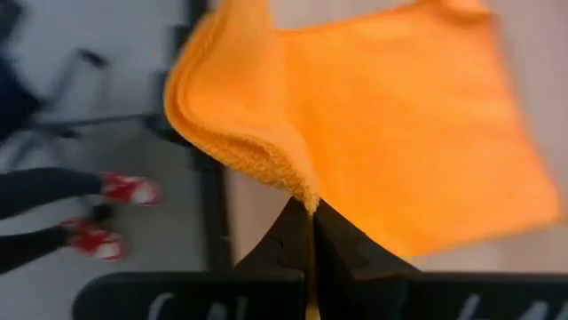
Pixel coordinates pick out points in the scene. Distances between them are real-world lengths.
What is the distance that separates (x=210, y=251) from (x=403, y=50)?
0.223 m

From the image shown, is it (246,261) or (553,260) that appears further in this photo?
(553,260)

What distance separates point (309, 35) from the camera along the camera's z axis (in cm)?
24.3

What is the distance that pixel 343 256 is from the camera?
6.7 centimetres

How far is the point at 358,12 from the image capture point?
242 mm

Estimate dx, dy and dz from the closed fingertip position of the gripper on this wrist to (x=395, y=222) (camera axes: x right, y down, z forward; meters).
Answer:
(0.071, 0.027, 0.103)

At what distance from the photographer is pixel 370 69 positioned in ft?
0.757

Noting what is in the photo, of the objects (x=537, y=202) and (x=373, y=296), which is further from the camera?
(x=537, y=202)

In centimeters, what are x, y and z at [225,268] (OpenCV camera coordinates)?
(-4.5, 8.4, 22.4)

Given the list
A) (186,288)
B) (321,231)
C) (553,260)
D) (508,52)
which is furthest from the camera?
(508,52)

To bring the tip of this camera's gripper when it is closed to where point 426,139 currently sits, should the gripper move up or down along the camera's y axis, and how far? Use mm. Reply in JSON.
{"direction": "up", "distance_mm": 35}

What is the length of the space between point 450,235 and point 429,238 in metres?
0.015

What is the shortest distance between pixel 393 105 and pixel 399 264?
0.614 ft

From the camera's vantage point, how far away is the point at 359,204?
21.8 cm

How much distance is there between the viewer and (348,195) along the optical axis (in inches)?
8.67

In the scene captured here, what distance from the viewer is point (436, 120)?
22.1cm

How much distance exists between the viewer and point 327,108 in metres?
0.232

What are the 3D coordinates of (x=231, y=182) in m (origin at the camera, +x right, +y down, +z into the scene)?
(-0.043, 0.017, 0.234)

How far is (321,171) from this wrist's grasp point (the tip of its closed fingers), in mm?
118

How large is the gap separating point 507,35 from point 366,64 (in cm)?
11.4

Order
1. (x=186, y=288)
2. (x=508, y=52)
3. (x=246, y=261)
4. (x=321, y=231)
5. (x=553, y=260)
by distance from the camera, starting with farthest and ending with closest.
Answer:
(x=508, y=52) → (x=553, y=260) → (x=321, y=231) → (x=246, y=261) → (x=186, y=288)

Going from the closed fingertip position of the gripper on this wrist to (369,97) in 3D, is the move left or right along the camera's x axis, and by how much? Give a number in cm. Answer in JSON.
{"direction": "right", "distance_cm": 5.7}

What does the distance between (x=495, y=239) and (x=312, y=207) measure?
0.190 m

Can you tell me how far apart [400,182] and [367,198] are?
0.027 meters

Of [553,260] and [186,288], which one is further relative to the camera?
[553,260]

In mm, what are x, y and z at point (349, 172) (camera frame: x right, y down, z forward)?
(50, 9, 223)

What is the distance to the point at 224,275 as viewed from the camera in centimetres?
3.5
